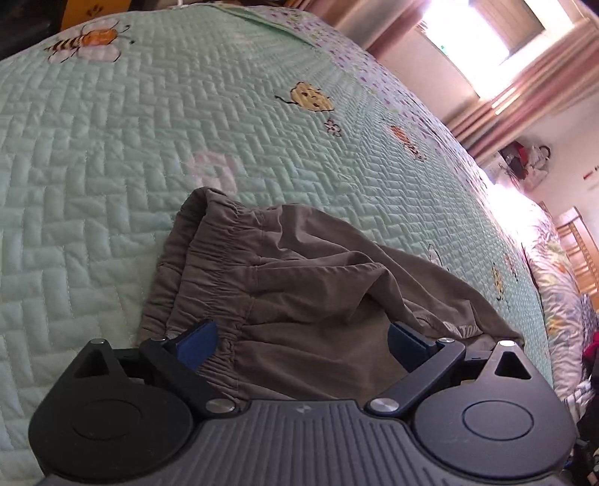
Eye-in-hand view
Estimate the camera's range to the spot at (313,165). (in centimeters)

29.5 centimeters from the camera.

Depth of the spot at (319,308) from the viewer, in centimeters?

Approximately 17.4 centimeters.

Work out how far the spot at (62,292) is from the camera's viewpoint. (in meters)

0.107 meters, roughly.

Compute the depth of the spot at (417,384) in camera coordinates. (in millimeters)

The depth is 69 millimeters.

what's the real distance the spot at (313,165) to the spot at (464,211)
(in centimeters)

It's about 51.1 centimeters.

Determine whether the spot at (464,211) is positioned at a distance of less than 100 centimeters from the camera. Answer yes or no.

yes

